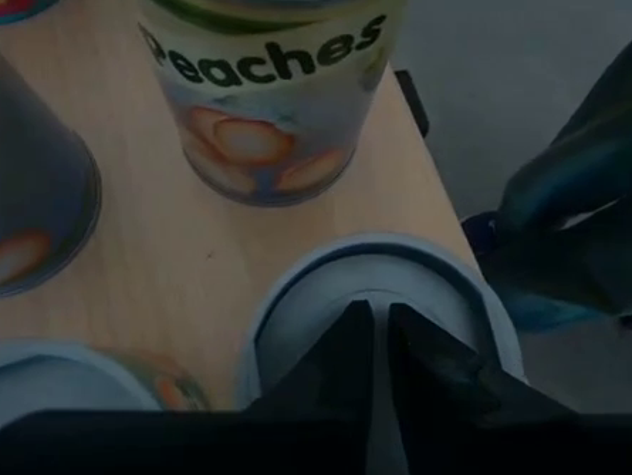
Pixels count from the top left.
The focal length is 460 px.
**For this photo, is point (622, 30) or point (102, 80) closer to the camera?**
point (102, 80)

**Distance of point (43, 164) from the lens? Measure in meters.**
0.129 m

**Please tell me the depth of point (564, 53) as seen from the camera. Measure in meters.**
1.386 m

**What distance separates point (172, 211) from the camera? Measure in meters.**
0.168 m

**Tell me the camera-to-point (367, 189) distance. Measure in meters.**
0.173 m

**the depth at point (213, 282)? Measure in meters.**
0.161 m

